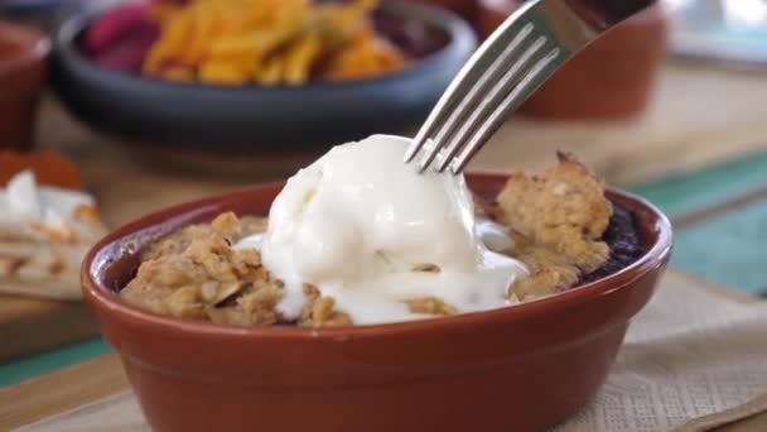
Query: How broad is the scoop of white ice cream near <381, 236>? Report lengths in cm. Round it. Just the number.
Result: 6
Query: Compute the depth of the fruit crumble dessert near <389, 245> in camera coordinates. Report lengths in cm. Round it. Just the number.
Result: 44
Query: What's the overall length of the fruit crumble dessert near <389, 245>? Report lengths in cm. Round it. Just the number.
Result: 12
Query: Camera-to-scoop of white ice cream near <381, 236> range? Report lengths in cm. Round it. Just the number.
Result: 44
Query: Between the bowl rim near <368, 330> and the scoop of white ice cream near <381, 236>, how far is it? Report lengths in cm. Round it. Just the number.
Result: 3
